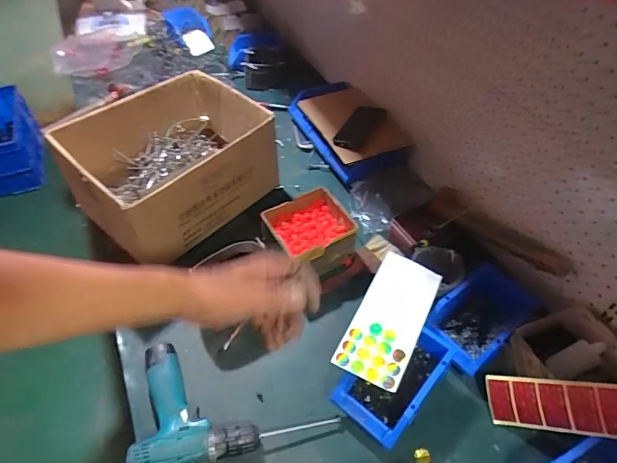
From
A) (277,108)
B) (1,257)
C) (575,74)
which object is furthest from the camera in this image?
(277,108)

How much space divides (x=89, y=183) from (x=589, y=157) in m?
0.82

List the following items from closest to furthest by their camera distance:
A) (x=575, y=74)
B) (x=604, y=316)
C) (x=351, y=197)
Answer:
(x=575, y=74) → (x=604, y=316) → (x=351, y=197)

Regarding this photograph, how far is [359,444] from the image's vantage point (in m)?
0.64

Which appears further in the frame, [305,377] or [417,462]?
[305,377]

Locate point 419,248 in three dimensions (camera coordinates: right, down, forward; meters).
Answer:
(0.210, 0.033, 0.797)

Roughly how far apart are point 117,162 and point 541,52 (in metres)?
0.86

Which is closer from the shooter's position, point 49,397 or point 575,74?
point 575,74

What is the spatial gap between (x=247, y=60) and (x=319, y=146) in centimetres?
39.4

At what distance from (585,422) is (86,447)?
1300 mm

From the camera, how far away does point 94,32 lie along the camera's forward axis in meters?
1.41

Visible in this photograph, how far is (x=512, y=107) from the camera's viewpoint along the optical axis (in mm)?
716

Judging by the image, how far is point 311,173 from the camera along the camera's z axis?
105.8cm

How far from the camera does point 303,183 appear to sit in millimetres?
1051

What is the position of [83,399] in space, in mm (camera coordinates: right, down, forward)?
(-715, 534, 1335)

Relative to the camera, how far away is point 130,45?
141.8 cm

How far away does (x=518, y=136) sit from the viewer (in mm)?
721

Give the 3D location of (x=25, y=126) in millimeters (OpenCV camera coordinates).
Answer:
(-1432, -534, 2121)

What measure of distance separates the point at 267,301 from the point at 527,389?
462 millimetres

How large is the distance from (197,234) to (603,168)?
719mm

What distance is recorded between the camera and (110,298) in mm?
400

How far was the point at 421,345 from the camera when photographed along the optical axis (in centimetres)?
69.8

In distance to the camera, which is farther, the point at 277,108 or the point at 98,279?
the point at 277,108
